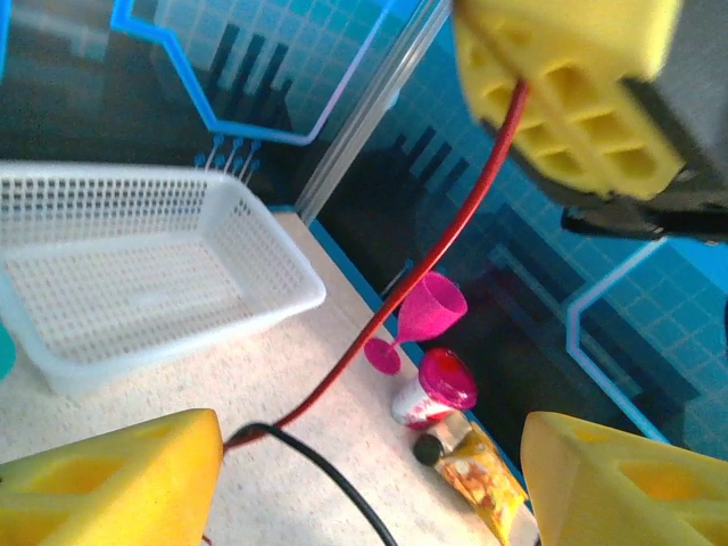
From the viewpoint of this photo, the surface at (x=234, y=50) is 59 centimeters away.
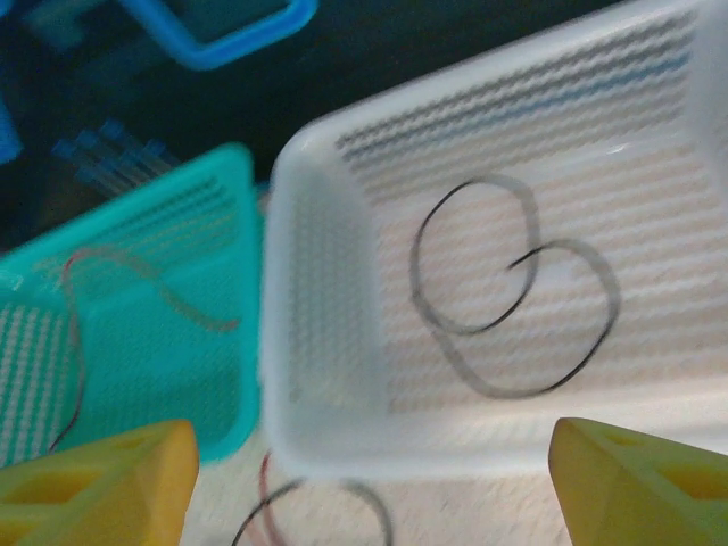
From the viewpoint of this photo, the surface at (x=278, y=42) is 37 centimeters away.
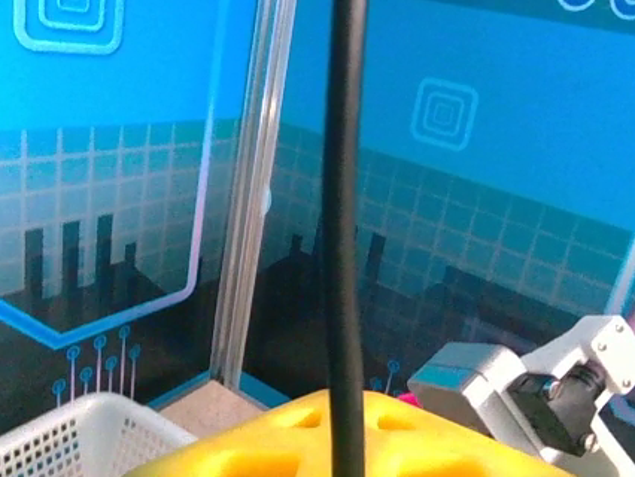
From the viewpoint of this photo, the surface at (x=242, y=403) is 87 centimeters away.
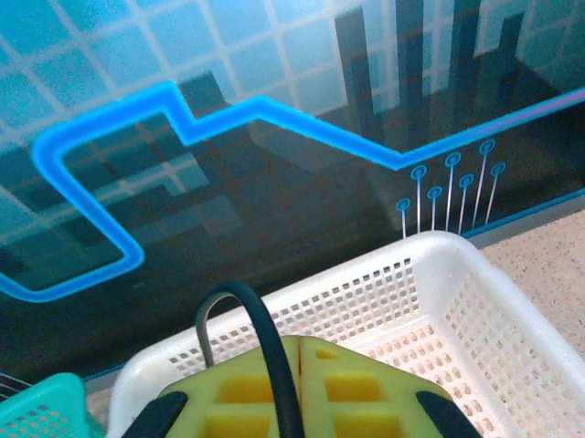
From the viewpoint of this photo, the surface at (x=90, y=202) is 29 centimeters away.
